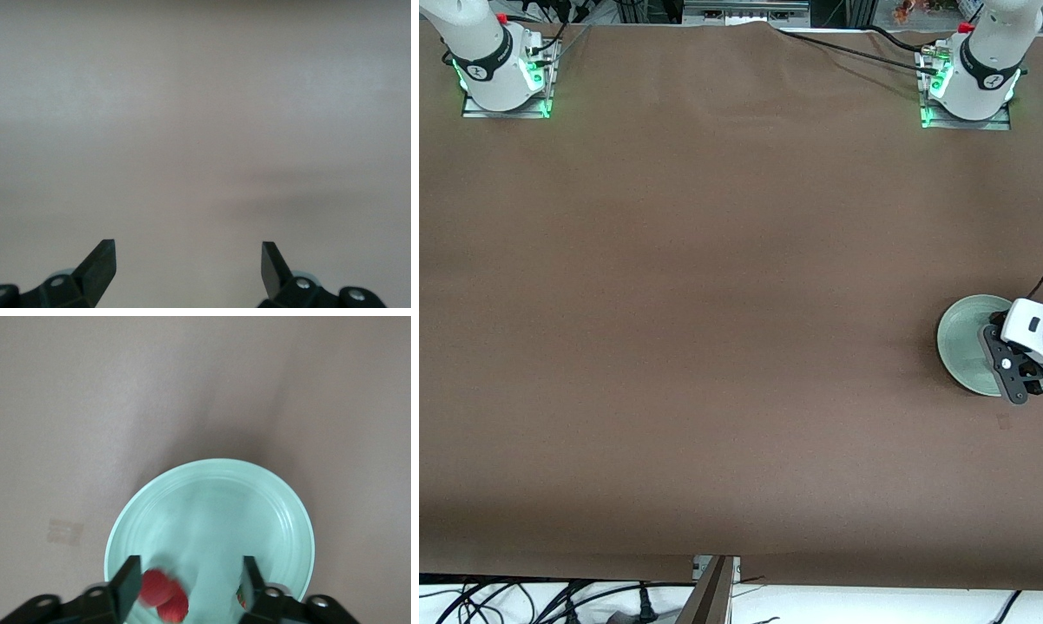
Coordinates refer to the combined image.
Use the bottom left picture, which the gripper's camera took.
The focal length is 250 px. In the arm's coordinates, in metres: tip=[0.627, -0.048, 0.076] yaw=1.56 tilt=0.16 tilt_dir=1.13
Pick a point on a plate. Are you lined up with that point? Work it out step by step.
Plate: at (212, 509)
Spot straight below the gripper: (184, 524)
Offset right in the picture ~ 0.028 m
Offset up in the picture ~ 0.013 m
Picture right, in the arm's axes = (cos(yaw), sin(yaw)) = (cos(1.56), sin(1.56)) = (0.011, 1.000)
Picture up, in the arm's axes = (-sin(yaw), cos(yaw)) = (-1.000, 0.011)
Move = offset right * picture right + offset up * picture up = 0.028 * (0.011, 1.000) + 0.013 * (-1.000, 0.011) = (-0.013, 0.028) m
Target = tip + move = (0.627, -0.048) + (-0.013, 0.028) = (0.614, -0.020) m
Distance to move = sqrt((-0.013)**2 + 0.028**2) = 0.031 m
Lined up (within 0.02 m)? 0.031 >= 0.02, so no
